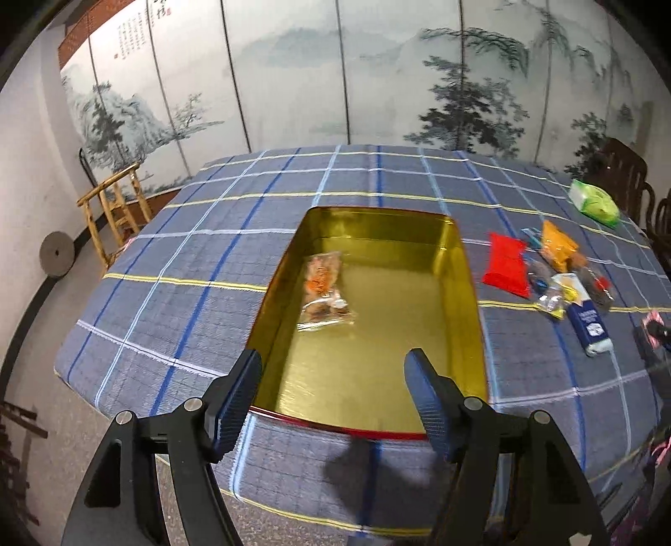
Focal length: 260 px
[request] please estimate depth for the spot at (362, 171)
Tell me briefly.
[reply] Relative to the camera, the spot at (362, 171) sits at a depth of 47.8 cm.
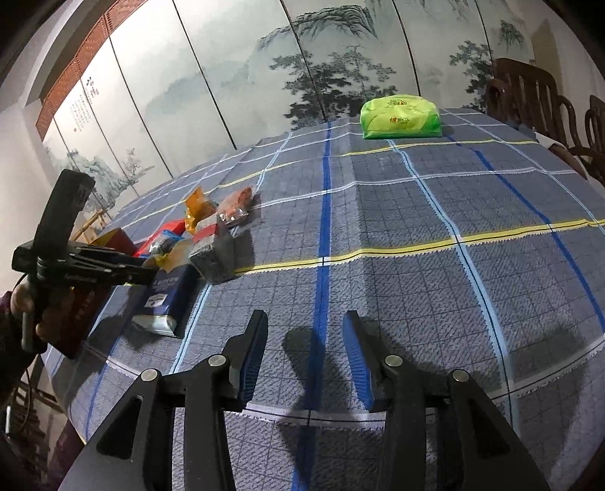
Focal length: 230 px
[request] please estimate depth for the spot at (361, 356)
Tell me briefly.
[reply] Relative to the camera, the spot at (361, 356) sits at a depth of 8.1 cm.
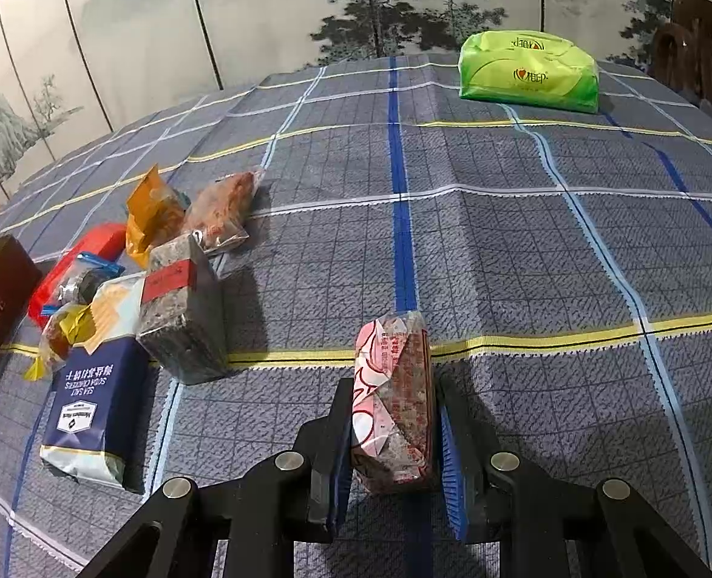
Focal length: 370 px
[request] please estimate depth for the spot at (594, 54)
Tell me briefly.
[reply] Relative to the camera, the spot at (594, 54) sits at a depth of 82.2 cm.
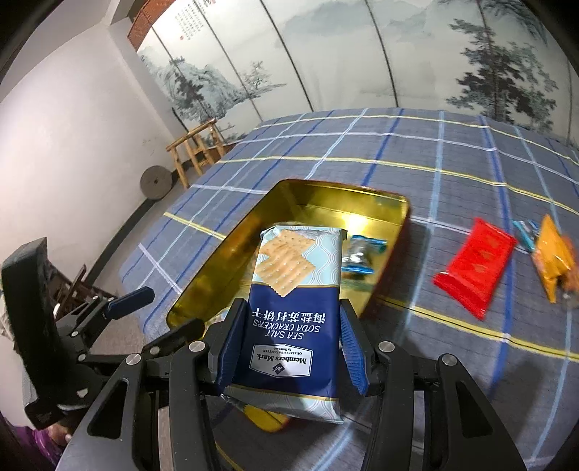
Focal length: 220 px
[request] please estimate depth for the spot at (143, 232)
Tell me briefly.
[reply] Relative to the camera, the spot at (143, 232) sits at a depth of 227.7 cm.
